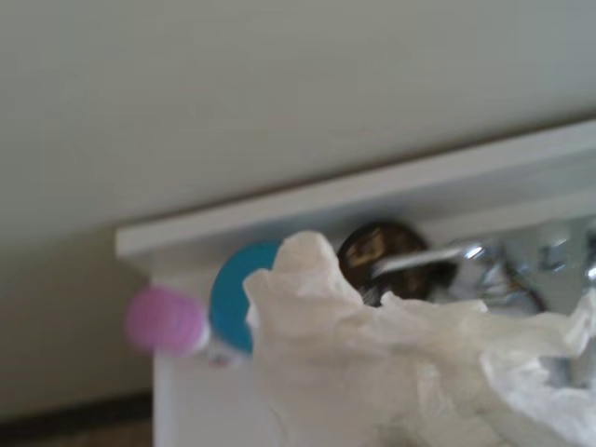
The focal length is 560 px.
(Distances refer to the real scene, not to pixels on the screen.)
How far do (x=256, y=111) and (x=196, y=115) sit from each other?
0.05 meters

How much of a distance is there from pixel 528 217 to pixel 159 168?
1.202 ft

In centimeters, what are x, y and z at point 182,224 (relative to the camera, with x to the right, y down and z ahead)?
(-12.5, -0.2, 56.8)

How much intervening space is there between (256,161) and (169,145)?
8.4cm

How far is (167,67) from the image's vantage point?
0.43 metres

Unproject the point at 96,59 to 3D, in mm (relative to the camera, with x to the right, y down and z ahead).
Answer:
(-156, -125, 418)

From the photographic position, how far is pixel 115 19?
0.39 metres

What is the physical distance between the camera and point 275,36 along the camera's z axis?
42.1 centimetres

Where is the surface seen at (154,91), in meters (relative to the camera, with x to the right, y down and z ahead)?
(-0.122, -0.109, 0.451)

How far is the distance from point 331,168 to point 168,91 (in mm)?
184

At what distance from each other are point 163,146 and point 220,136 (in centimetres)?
5.3

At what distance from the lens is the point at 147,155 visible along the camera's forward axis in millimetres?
516

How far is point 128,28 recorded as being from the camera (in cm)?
39.9

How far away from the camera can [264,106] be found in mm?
481

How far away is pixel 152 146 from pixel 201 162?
0.161 feet

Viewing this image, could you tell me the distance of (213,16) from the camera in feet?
1.31

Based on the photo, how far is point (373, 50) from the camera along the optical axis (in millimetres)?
446

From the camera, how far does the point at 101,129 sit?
1.573ft
